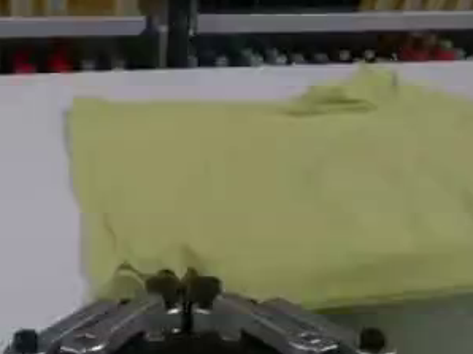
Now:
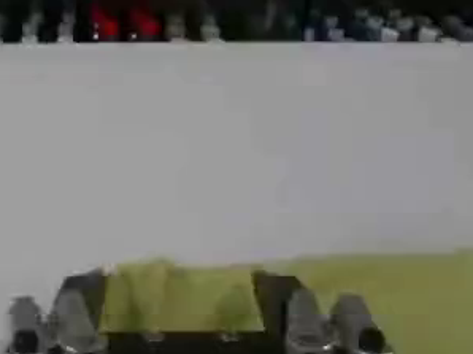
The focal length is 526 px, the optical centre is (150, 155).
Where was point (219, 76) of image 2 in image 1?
[97, 94]
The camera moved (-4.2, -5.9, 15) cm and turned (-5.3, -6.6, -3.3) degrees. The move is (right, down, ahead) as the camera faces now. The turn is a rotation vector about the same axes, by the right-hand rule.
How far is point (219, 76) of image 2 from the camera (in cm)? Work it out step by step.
In image 1: (97, 94)
Lens distortion: small
With the camera's turn undone = (97, 94) rotated by (5.3, 6.6, 3.3) degrees = (162, 43)
Disparity in x = 162 - 219 = -57 px
Pixels from centre = 162 - 150 = 12 px
Depth = (focal length · move right - pixels from centre · move ahead) / disparity = (526 · (-4.2) - 12 · 15) / (-57) = (-2209.2 - 180) / (-57) = -2389.2 / (-57) = 41.9 cm
